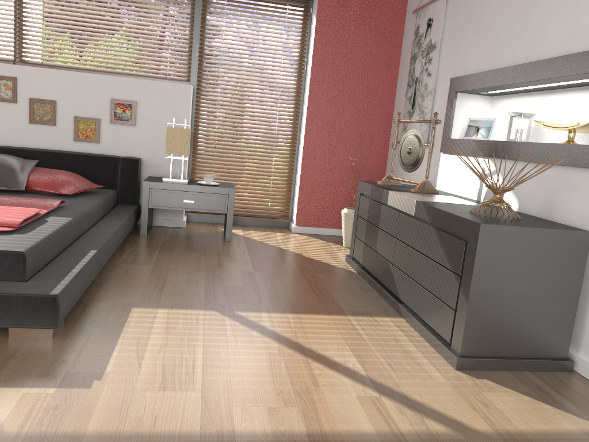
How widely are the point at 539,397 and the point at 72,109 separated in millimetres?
3807

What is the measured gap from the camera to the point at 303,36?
456cm

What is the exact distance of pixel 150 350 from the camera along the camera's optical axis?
198 cm

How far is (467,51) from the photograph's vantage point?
336 centimetres

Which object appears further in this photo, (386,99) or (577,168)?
(386,99)

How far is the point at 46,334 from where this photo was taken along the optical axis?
1982 mm

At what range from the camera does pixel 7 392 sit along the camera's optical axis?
1.59 meters

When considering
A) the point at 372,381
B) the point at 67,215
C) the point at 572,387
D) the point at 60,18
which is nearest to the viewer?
the point at 372,381

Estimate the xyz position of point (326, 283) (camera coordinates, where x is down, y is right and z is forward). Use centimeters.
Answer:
(38, 20, 314)

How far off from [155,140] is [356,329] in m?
2.62

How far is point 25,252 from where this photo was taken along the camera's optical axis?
2.06 metres

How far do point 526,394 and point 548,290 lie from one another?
444mm

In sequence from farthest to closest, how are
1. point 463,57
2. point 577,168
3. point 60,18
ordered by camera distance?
point 60,18 > point 463,57 > point 577,168

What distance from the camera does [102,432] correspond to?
56.5 inches

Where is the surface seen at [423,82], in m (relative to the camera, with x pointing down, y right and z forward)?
(-1.08, 1.01, 3.99)

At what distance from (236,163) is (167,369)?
3030 millimetres

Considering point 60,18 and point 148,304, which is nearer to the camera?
point 148,304

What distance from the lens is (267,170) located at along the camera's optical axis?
4.73 m

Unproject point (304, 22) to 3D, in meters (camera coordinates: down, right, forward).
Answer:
(-1.78, 0.09, 4.58)

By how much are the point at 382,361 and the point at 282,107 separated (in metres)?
3.05

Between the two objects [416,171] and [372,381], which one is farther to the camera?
[416,171]

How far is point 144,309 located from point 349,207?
2.29 m

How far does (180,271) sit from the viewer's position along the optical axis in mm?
3086
